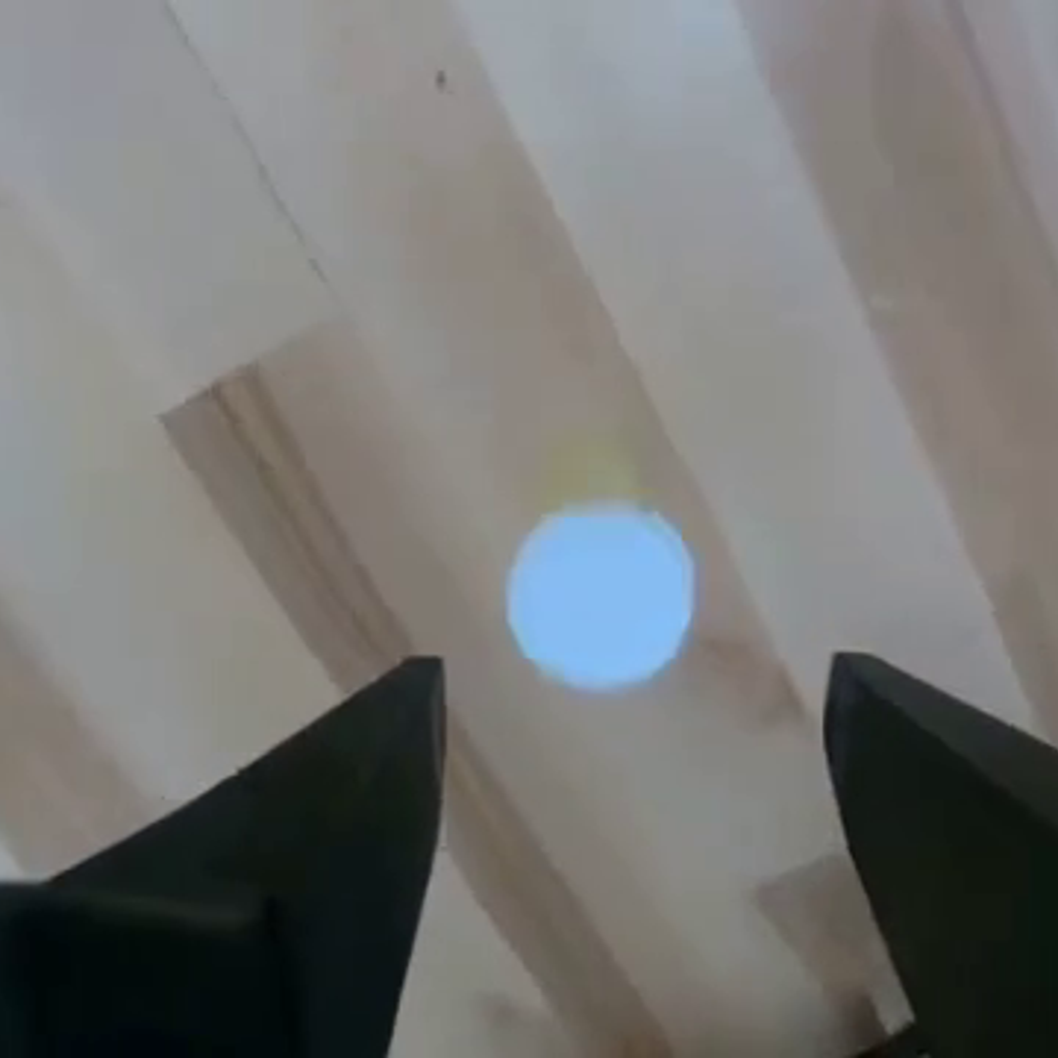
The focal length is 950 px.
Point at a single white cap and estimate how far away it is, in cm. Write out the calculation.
Location: (601, 598)
Edges: (506, 596), (695, 596)
Span in the image = 695 - 506 = 189 px
Actual span ≈ 2.6 cm
Distance from the camera = focal length × actual span / span in the image = 950 × 2.6 / 189 = 13.1 cm
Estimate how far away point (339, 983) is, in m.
0.07
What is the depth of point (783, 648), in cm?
20.2
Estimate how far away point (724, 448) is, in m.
0.19
